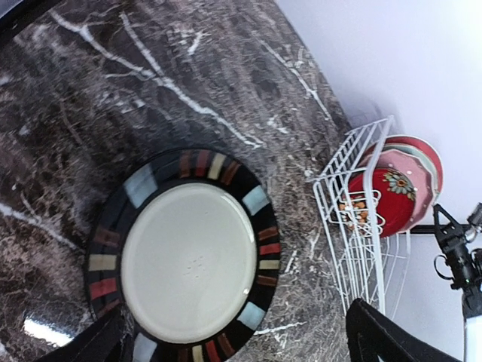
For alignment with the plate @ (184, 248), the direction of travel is left.
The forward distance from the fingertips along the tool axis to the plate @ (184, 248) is 12.2 centimetres.
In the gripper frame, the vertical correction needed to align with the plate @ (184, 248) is 6.2 centimetres down.
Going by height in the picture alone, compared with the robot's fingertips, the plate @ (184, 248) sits higher.
